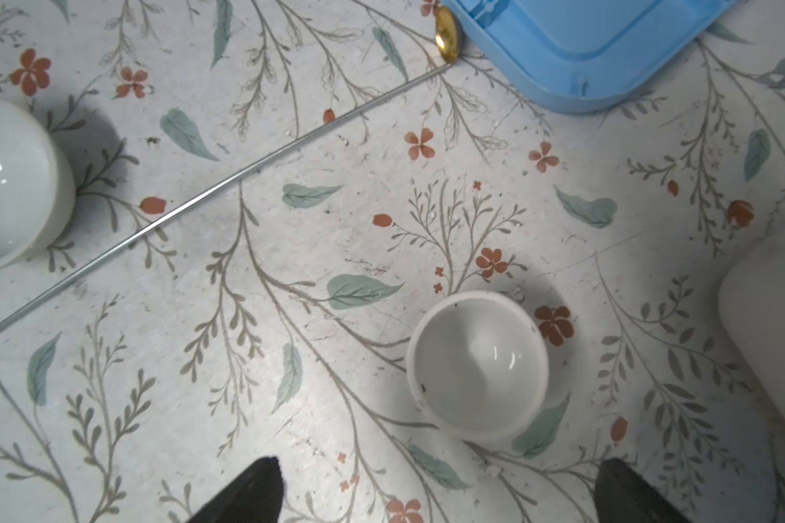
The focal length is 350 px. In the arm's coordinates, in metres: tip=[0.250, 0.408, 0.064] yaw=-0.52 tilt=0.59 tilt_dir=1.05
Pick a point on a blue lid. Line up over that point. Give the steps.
Blue lid: at (578, 35)
Where the gripper would land: (436, 425)
Gap right in the picture ≈ 0.063 m
Gap up in the picture ≈ 0.156 m
Picture right, in the arm's axes = (cos(yaw), sin(yaw)) = (cos(-0.52), sin(-0.52)) = (0.868, -0.497)
Picture up, in the arm's axes = (-sin(yaw), cos(yaw)) = (0.497, 0.868)
Move = gap right · picture right + gap up · picture up = 0.063 · (0.868, -0.497) + 0.156 · (0.497, 0.868) = (0.132, 0.104) m
New position = tip + move = (0.250, 0.408) + (0.132, 0.104) = (0.382, 0.512) m
Distance to move = √(0.132² + 0.104²) = 0.168 m
Lined up before the move (within 0.02 m)? 0.168 ≥ 0.02, so no
